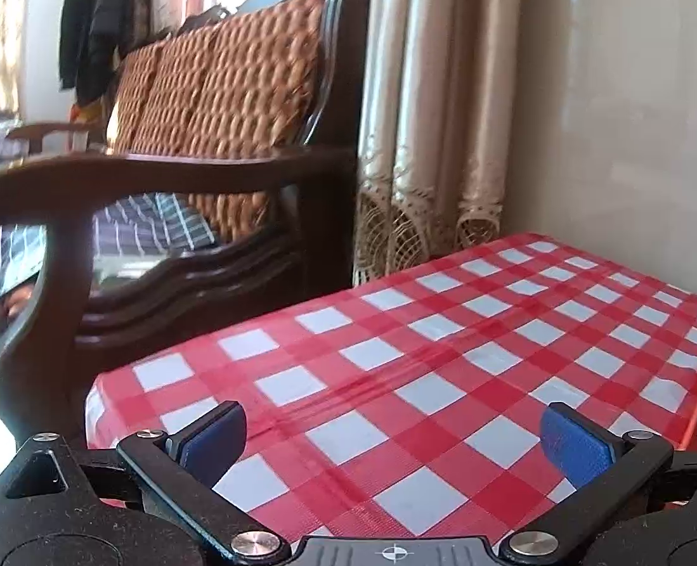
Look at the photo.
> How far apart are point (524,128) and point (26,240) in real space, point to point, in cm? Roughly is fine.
~84 cm
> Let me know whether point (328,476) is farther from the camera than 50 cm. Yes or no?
No
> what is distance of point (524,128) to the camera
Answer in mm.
599 mm or so.
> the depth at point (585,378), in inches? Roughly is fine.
Maybe 11 in.
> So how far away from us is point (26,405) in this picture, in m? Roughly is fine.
Close to 0.51 m.
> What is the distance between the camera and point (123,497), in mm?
It's 85 mm away.
